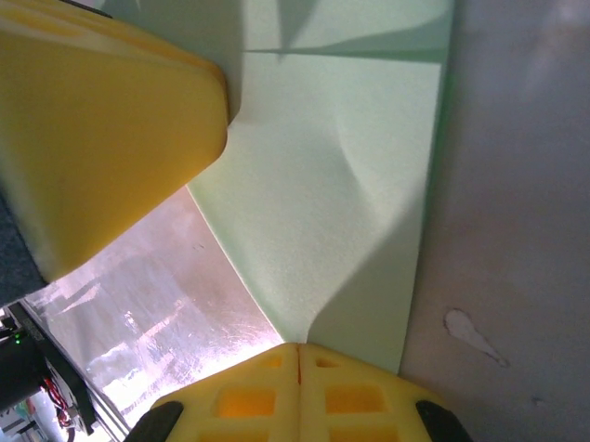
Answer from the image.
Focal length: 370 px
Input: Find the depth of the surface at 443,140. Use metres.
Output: About 0.054 metres.
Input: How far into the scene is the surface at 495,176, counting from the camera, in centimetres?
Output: About 5.1 centimetres.
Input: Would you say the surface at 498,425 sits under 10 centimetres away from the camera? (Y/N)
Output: Y.
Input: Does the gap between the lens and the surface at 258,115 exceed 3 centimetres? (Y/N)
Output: Y.
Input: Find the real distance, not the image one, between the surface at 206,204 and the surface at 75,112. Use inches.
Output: About 1.9 inches.
